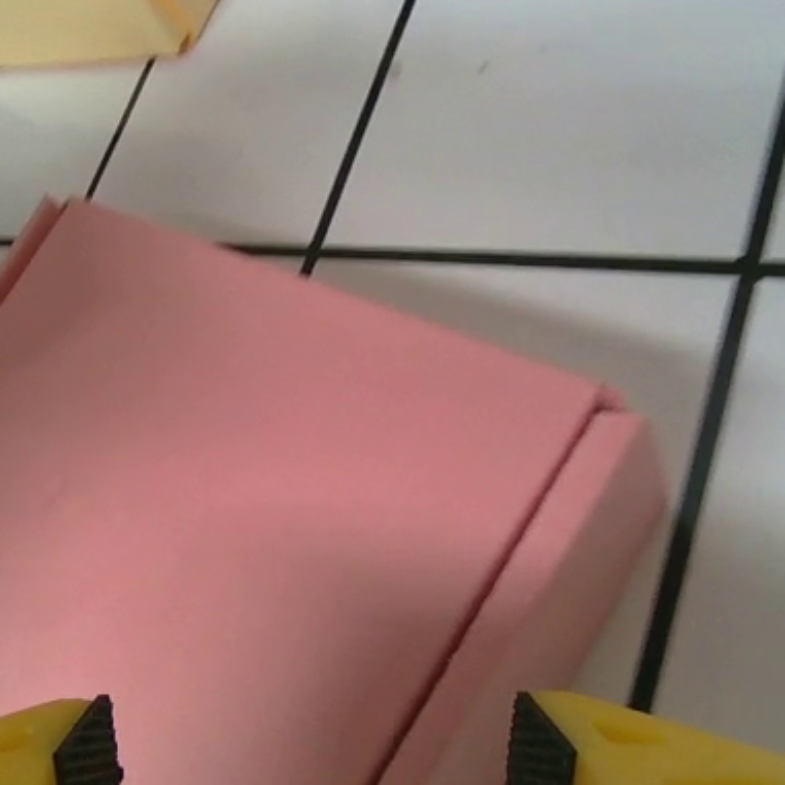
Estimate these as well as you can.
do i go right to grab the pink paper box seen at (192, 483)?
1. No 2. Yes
1
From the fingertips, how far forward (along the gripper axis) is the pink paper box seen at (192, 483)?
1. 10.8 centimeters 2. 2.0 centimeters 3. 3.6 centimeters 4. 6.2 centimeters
4
